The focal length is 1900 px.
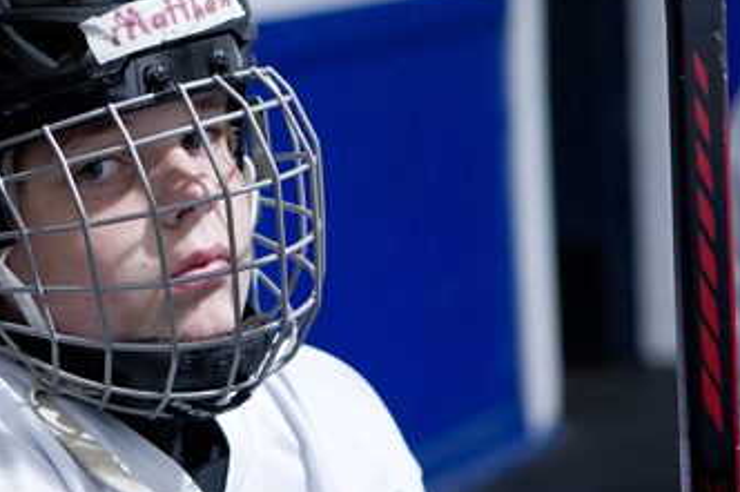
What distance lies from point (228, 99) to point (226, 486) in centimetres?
28

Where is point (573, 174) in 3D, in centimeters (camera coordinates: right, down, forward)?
(57, -20, 543)

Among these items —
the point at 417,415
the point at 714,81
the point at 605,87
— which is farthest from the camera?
the point at 605,87

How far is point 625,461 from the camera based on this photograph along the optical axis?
4.56 m

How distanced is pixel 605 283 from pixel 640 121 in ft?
1.52

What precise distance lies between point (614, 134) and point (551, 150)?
0.72 ft

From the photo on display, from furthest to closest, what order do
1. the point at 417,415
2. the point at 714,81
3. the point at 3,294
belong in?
the point at 417,415 → the point at 3,294 → the point at 714,81

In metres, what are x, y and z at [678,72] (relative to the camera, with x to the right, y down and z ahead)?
(0.18, -0.10, 1.12)

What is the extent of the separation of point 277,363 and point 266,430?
14 centimetres

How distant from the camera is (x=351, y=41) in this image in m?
3.91

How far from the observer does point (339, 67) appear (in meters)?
3.92

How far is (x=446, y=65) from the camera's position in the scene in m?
4.28

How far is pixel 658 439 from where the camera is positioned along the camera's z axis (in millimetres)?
4726

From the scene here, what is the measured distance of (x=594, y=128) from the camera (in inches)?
211

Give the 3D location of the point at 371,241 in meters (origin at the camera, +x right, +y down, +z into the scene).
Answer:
(0.00, -0.01, 4.07)

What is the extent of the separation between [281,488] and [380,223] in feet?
8.84

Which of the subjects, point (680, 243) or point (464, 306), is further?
point (464, 306)

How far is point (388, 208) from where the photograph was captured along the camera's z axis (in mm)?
4127

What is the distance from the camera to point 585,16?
17.5 feet

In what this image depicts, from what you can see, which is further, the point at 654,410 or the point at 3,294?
the point at 654,410

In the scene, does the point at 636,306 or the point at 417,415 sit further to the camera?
the point at 636,306

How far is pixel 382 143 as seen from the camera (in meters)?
4.09

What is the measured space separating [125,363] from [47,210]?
0.39 ft
